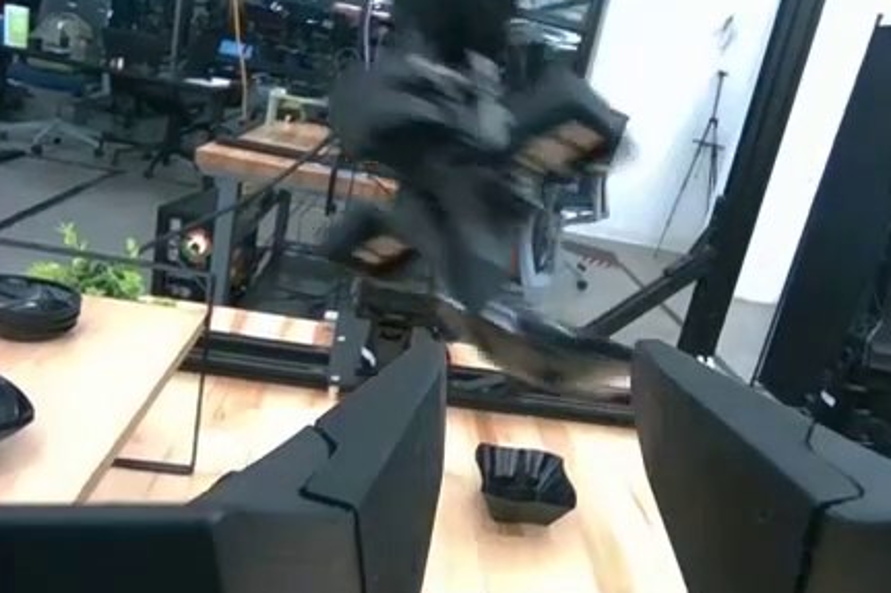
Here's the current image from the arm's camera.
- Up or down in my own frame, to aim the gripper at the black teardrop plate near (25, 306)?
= down
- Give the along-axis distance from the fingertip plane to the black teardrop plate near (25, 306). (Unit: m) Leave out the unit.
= 0.291
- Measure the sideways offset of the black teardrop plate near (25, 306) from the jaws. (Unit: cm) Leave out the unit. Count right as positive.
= -30.3
